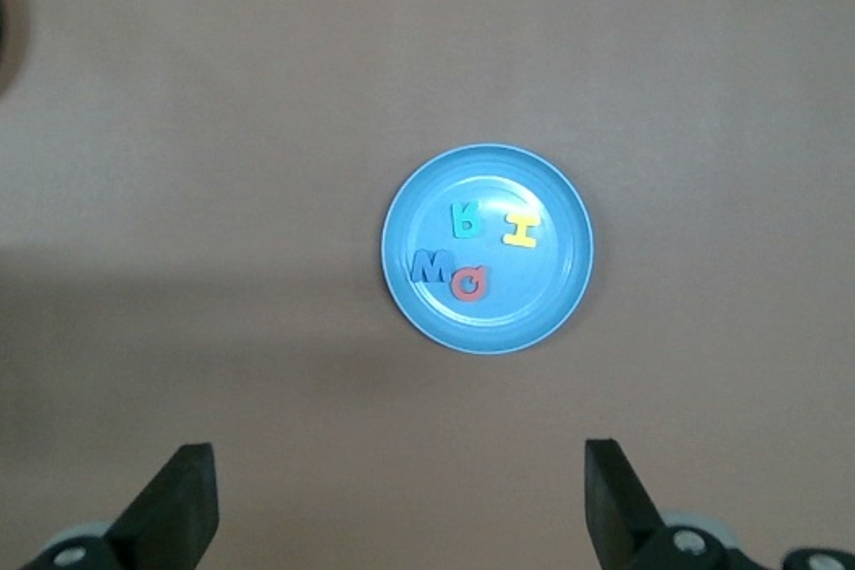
To center the gripper on the blue plate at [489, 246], go left or right? right
Give the depth of the blue plate relative to the camera. Measure in inches. roughly 23.9 inches
